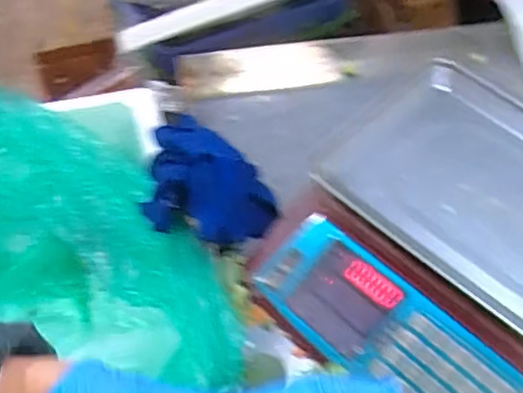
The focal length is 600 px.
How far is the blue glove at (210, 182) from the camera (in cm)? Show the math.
Opposite edges: (141, 206), (277, 206)
Physical size: about 15.2 cm
Apparent size = 277 - 141 = 136 px
Distance from the camera = focal length * physical size / apparent size = 600 * 15.2 / 136 = 67.1 cm
